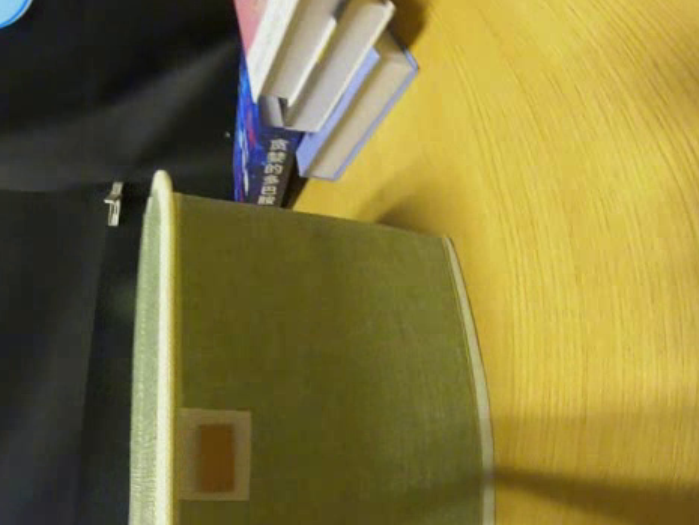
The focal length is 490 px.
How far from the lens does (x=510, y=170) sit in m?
0.26

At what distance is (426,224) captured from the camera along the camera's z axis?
334 millimetres

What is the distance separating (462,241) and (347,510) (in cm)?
18.7

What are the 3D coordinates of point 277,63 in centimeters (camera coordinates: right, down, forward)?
(-3.8, -16.5, 33.1)

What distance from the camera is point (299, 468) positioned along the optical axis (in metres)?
0.18

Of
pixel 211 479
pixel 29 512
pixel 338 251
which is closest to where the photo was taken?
pixel 211 479

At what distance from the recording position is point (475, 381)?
0.832ft

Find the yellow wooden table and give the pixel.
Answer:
[635,300]

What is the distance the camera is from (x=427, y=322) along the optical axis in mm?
257

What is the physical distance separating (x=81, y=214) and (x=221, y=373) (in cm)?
100.3

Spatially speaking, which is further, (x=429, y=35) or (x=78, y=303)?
(x=78, y=303)

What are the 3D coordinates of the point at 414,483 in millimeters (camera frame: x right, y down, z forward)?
(36, 110, 205)

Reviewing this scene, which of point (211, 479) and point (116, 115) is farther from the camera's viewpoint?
point (116, 115)

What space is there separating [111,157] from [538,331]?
3.331 feet

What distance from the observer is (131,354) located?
925 mm

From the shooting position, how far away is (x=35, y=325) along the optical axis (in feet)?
2.85

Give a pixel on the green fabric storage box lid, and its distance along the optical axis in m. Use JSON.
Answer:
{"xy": [317, 405], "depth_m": 0.200}

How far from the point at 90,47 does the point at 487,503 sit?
0.87 metres

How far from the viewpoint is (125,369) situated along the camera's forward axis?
2.974 feet
